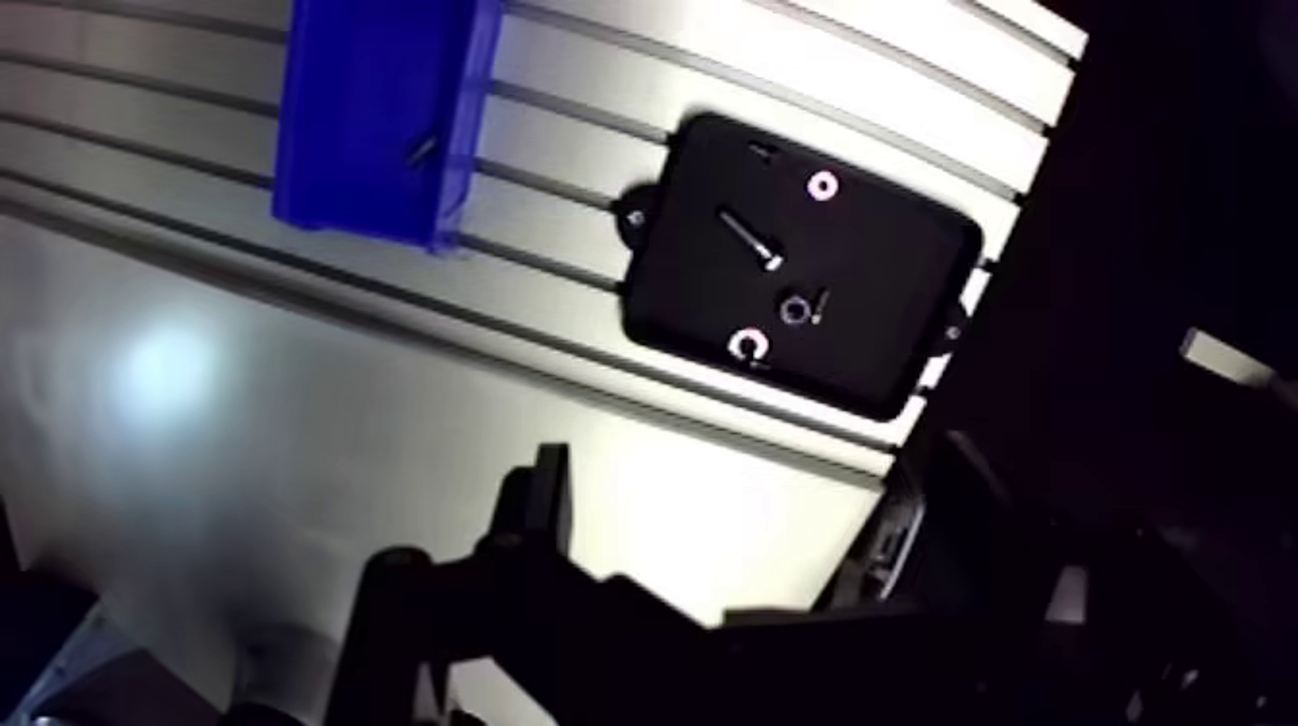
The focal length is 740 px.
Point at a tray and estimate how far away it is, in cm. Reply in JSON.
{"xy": [881, 242], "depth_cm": 44.1}
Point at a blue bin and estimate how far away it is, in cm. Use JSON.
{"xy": [338, 118], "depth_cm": 42.1}
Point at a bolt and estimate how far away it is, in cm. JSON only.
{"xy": [418, 153], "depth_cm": 42.8}
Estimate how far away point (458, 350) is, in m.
0.49
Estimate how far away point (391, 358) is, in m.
0.49
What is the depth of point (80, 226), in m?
0.46
